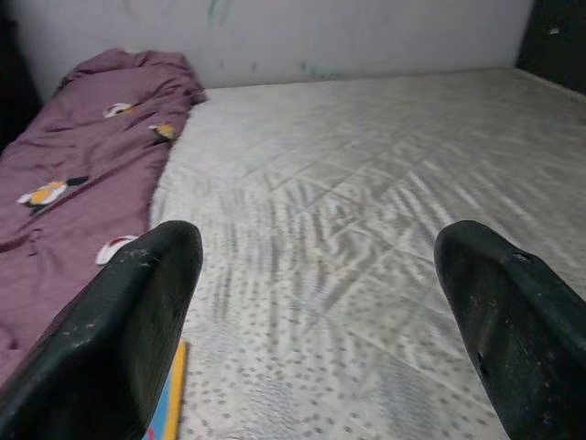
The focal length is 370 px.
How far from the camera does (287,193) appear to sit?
746 millimetres

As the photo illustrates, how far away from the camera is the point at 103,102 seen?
1075 mm

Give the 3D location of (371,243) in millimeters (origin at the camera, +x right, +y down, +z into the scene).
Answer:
(123, 40, 614)

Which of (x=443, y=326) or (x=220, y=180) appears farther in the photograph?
(x=220, y=180)

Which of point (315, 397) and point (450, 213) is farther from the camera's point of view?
point (450, 213)

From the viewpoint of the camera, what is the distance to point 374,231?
63.9 cm

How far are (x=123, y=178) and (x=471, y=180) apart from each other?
0.71 metres

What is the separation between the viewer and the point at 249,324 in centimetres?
49.0

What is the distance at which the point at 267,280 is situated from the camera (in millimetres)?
552

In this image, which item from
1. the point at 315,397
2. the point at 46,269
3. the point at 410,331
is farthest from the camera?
the point at 46,269

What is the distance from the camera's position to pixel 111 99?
108.8cm

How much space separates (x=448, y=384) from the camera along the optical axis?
41.1cm

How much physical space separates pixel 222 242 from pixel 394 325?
0.30 meters

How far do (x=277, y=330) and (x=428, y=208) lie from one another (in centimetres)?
37.4

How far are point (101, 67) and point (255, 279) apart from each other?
1008 millimetres

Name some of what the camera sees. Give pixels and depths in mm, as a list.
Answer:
- book (175, 390): 416 mm

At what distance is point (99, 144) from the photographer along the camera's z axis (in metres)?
0.88

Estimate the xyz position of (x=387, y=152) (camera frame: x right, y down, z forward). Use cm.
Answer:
(21.4, -15.4, 87.7)
